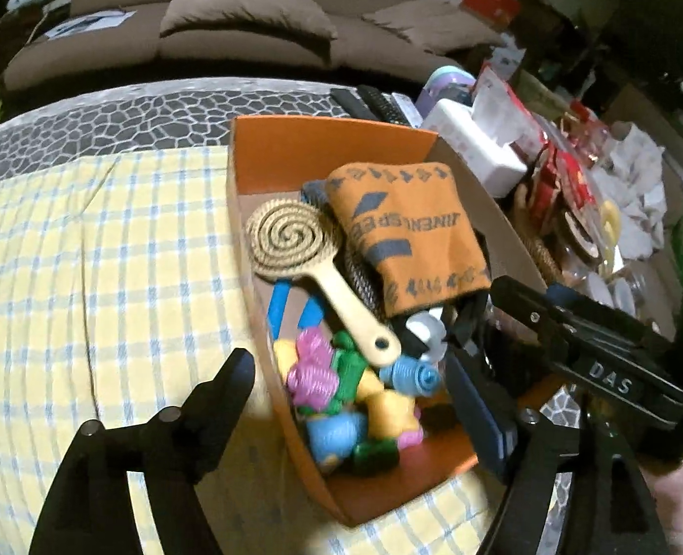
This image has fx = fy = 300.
- Find an orange cardboard box. Give the pixel, then the depth in mm.
- 322,152, 293 millimeters
- How far does the camera sit from the folded orange cloth? Tell me briefly.
- Measured from the camera, the folded orange cloth is 240 millimeters away.
- Say the depth of the beige spiral hairbrush. Tell me briefly.
- Along the camera's viewing axis, the beige spiral hairbrush is 263 millimeters out.
- Depth to the spot at 400,65, please. Tell me briefly.
- Along the camera's viewing axis, the spot at 400,65 is 944 millimeters out.
- Are the camera and the spot at 553,265 separated by more than 200 millimeters?
- yep
